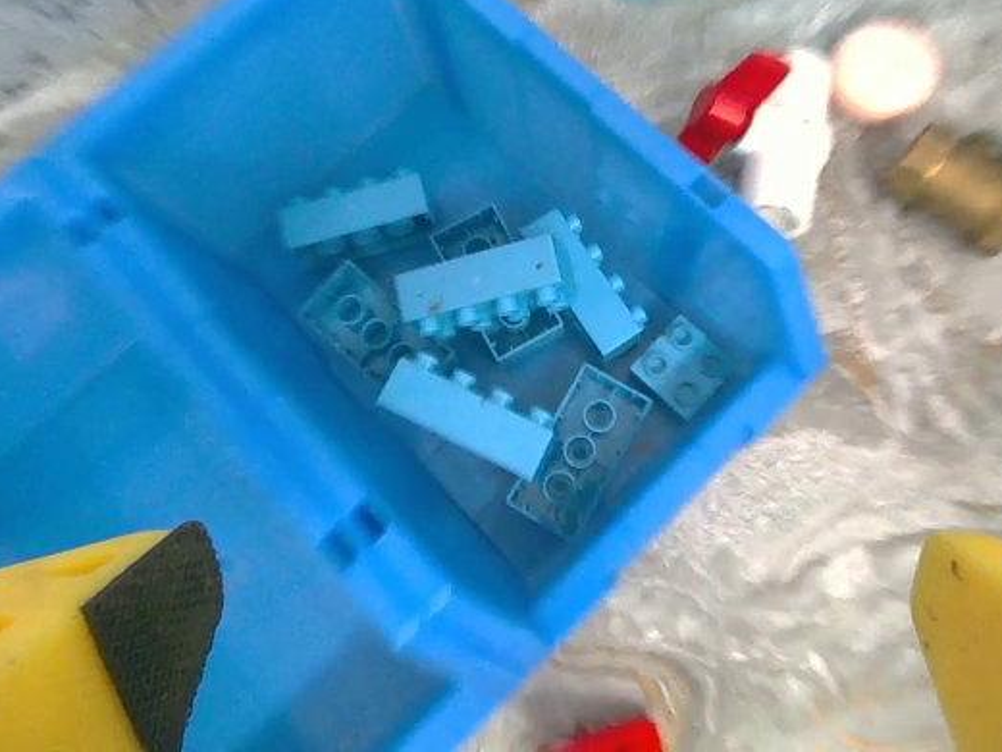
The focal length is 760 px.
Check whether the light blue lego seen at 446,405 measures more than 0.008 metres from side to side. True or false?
True
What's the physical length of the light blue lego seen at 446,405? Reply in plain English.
Roughly 0.063 metres at its longest.
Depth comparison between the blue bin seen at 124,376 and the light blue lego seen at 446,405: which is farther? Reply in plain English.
The blue bin is further away.
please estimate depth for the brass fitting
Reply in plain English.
The brass fitting sits about 0.317 metres away.
